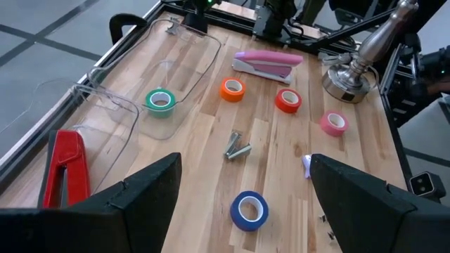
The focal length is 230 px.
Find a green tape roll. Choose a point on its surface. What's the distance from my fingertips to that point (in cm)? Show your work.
Where the fingertips would meet: at (247, 168), depth ≈ 11.0 cm
Green tape roll: at (159, 95), depth ≈ 48.7 cm
Ahead = object depth - fingertip depth = 48.7 - 11.0 = 37.7 cm
Right of the fingertips ≈ -15.2 cm
Down from the fingertips ≈ -8.8 cm
Straight-line distance = √(ahead² + right² + down²) = √(37.7² + (-15.2)² + (-8.8)²) = 41.6 cm
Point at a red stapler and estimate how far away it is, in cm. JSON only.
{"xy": [65, 188], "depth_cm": 33.0}
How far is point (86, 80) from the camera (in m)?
0.50
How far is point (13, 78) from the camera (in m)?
1.53
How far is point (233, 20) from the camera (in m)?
0.78
